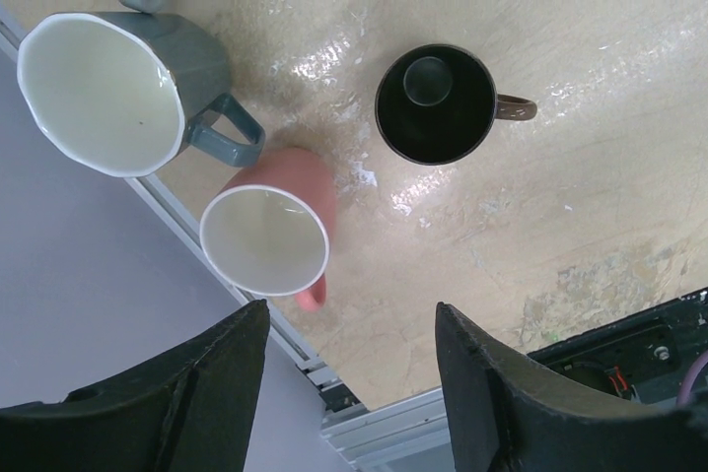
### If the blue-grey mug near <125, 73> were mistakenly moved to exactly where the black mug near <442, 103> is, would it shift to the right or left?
right

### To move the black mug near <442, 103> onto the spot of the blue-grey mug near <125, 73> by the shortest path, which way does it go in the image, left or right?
left

